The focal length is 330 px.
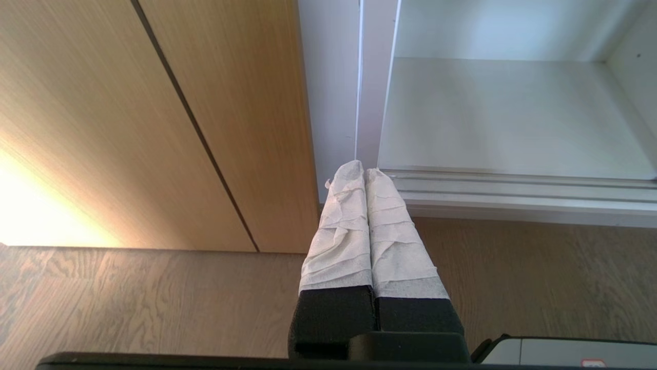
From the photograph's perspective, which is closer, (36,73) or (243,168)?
(36,73)

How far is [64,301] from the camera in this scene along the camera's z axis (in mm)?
773

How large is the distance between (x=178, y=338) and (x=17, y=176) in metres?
0.433

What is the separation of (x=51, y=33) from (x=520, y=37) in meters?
1.185

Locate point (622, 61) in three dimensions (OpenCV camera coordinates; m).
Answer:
(0.913, -0.400, 1.026)

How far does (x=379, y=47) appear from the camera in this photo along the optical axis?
1.576 ft

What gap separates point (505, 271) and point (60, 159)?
0.922 meters

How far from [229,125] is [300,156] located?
112 millimetres

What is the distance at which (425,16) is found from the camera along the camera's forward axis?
3.328 feet

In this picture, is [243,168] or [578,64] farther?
[578,64]

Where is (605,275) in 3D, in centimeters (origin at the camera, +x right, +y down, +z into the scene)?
(65.2, 20.0, 77.5)

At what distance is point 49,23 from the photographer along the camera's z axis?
13.41 inches

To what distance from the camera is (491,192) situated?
82.6cm

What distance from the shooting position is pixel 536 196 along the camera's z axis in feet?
2.679

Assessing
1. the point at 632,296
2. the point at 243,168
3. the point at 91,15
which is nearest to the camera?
the point at 91,15

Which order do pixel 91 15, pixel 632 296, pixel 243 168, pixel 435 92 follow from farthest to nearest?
pixel 435 92, pixel 632 296, pixel 243 168, pixel 91 15

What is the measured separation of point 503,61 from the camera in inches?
43.72

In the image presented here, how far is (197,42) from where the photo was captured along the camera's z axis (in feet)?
1.149

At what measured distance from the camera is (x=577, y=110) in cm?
97.4

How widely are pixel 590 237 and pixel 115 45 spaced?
3.421 ft

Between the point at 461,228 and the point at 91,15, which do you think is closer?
the point at 91,15

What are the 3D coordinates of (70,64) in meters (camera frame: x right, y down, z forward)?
(-0.295, -0.144, 0.380)

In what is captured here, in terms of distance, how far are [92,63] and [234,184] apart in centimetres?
26.0
